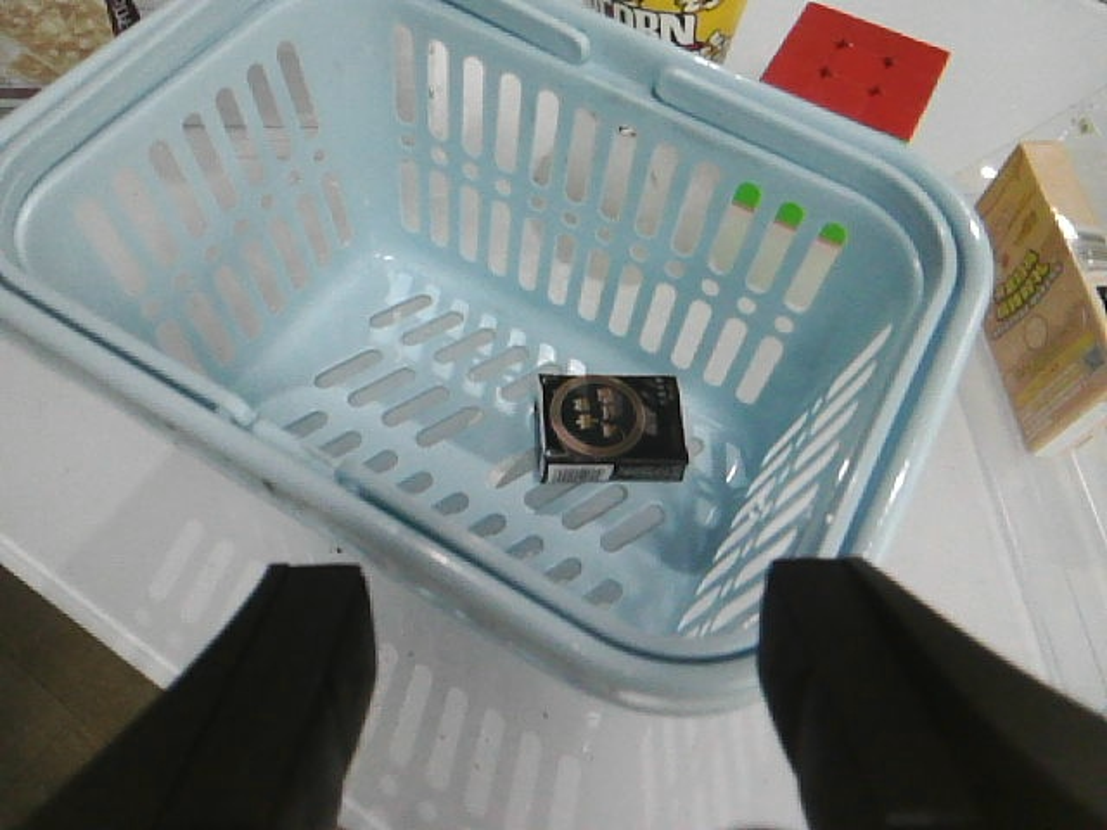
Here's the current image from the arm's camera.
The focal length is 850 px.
Horizontally in the image, the small dark packet @ <609, 426> is, relative to the yellow carton @ <1047, 294>, to the left.
Vertical direction in the photo, the small dark packet @ <609, 426> to the yellow carton @ <1047, 294>: up.
